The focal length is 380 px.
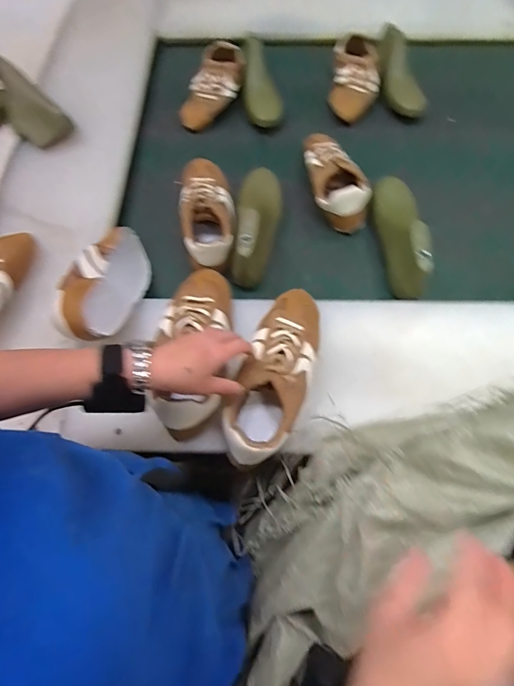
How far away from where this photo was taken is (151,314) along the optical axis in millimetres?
577

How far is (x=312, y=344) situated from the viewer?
561mm

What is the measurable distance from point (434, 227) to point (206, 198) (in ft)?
1.528

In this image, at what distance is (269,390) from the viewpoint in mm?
532

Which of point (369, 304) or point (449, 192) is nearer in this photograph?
point (369, 304)

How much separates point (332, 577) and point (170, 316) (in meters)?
0.380

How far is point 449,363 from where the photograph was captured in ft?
1.934

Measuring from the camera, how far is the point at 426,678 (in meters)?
0.242

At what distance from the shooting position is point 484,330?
600 millimetres

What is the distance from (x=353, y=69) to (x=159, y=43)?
534 mm

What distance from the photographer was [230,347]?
0.462m

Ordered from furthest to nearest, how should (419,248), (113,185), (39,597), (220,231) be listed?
(113,185) > (220,231) > (419,248) > (39,597)

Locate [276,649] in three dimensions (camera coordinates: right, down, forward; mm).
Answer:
(20, 323, 421)

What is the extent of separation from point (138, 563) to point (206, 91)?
3.059 ft

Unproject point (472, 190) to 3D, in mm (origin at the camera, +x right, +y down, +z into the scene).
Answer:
(413, -294, 734)

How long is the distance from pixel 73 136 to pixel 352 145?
2.071 feet

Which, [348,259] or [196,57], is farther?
[196,57]

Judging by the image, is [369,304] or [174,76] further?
[174,76]

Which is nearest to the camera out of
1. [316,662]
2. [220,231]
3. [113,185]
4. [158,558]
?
[158,558]

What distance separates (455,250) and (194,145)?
24.14 inches

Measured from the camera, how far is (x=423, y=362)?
595mm

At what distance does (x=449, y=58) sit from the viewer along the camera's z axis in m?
1.031

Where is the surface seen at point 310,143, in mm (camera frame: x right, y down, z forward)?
(112, -420, 792)
